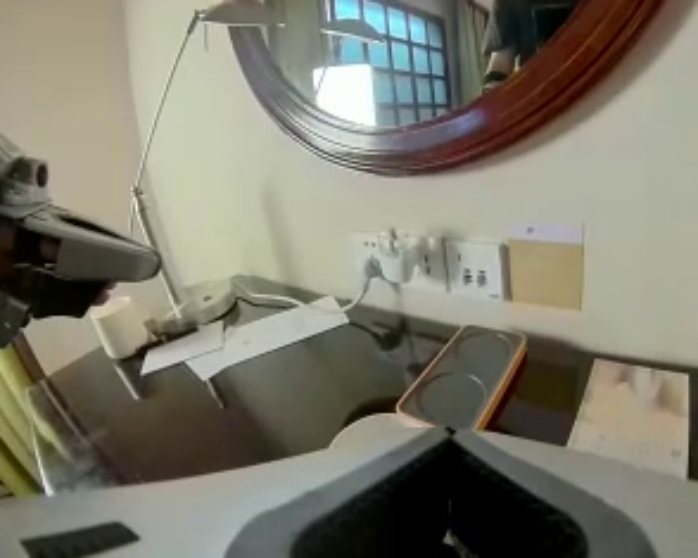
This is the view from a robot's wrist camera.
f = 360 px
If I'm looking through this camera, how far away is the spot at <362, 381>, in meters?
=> I'd estimate 0.476 m.
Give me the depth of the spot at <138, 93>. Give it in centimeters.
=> It's 114.5 cm away.
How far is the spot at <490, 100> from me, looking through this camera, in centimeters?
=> That's 35.1 cm.
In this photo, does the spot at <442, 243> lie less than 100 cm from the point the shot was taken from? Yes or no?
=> Yes.
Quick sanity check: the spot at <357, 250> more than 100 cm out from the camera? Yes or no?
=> No.
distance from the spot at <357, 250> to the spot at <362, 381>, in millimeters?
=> Estimated: 241 mm.
